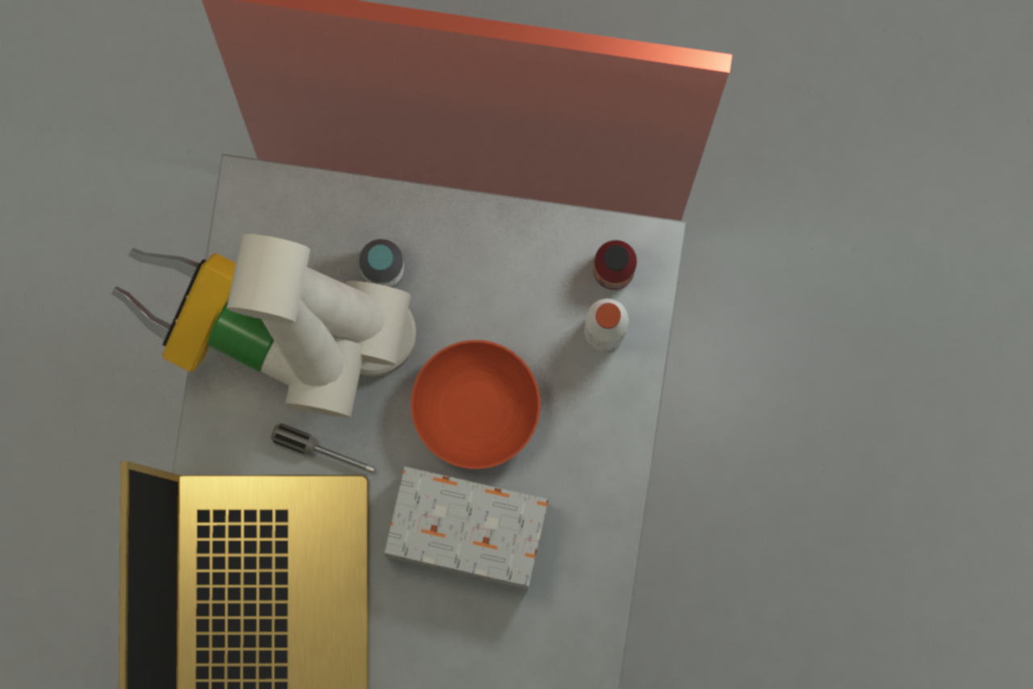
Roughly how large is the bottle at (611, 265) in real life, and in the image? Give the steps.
True size ≈ 5.2 cm
Edge pixels: (593, 265), (636, 265)
Size in pixels = 636 − 593 = 43 px
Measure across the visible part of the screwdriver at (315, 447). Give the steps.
True size ≈ 13.3 cm
Edge pixels: (272, 431), (374, 470)
Size in pixels = √((374 − 272)² + (470 − 431)²) = 109 px
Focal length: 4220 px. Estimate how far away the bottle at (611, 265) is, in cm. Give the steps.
Depth = focal length × true size ÷ size in pixels = 4220 × 5.2 ÷ 43 = 510.3 cm
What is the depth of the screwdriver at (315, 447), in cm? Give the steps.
Depth = focal length × true size ÷ size in pixels = 4220 × 13.3 ÷ 109 = 514.9 cm
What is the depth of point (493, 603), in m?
5.131
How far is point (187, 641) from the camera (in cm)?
511.1
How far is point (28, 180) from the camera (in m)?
6.116
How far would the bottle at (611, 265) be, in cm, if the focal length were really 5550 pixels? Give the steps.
Depth = focal length × true size ÷ size in pixels = 5550 × 5.2 ÷ 43 = 671.2 cm
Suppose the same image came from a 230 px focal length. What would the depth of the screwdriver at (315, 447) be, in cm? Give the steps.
Depth = focal length × true size ÷ size in pixels = 230 × 13.3 ÷ 109 = 28.1 cm
